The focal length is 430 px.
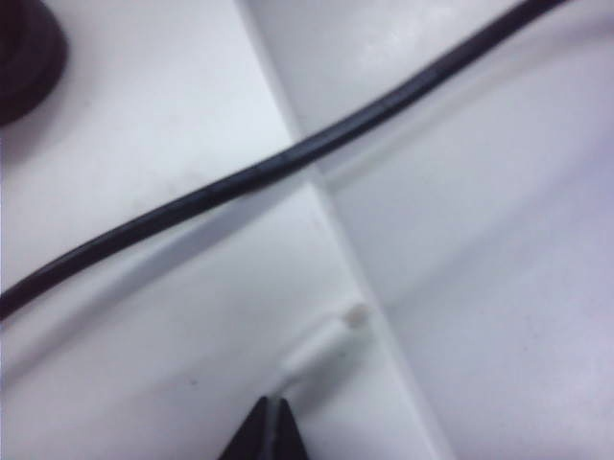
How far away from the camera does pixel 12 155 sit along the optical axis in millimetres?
162

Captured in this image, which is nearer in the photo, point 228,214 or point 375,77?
point 228,214

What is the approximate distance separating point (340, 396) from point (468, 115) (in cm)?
12.0

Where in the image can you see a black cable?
(239, 181)

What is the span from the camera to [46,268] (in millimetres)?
126

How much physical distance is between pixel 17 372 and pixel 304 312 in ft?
0.322

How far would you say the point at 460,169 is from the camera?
16.7 centimetres

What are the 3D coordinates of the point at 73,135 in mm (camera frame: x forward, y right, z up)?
(155, -85, 34)

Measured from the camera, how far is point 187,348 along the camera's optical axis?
0.122 meters

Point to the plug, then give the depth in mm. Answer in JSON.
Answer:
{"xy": [322, 345], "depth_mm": 111}

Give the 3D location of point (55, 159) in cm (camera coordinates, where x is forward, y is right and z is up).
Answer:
(15.5, -9.2, 2.5)

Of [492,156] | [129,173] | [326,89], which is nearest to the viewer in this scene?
[129,173]

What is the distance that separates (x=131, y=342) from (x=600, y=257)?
0.152 m

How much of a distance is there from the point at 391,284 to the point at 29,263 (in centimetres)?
12.7

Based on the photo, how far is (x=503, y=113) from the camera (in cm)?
16.8

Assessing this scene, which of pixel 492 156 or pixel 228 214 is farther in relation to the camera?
pixel 492 156

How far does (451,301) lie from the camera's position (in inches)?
6.17

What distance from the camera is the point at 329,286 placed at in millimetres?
114

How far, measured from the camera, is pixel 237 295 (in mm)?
121
